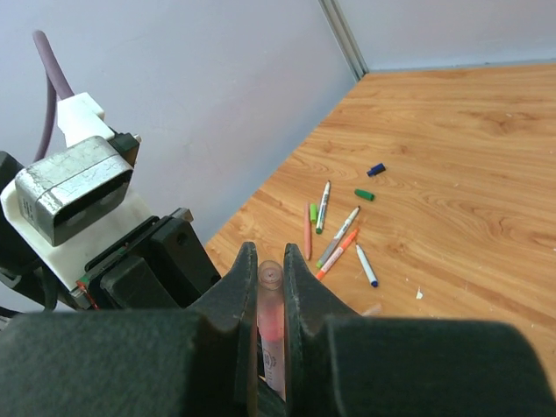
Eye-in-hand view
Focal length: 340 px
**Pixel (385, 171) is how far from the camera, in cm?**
About 62.9 cm.

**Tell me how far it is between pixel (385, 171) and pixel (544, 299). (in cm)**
Straight line: 32.4 cm.

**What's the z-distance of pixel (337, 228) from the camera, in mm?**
About 599 mm.

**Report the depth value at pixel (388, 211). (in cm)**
56.0 cm.

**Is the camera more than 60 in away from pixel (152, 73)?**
no

